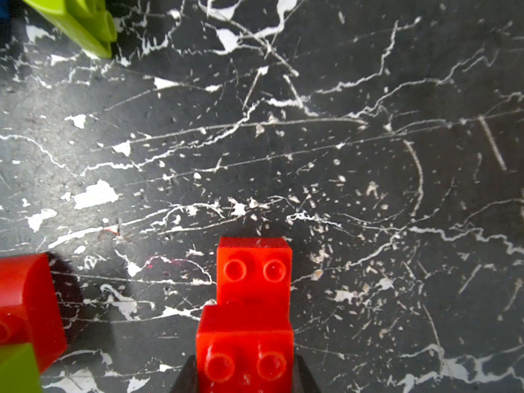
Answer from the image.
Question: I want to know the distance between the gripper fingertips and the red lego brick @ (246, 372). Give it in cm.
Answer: 1.6

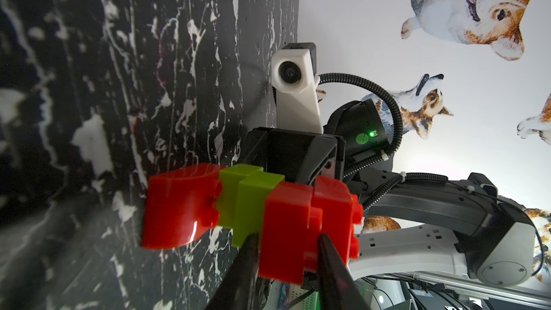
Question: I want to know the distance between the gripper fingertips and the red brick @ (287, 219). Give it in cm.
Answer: 1.7

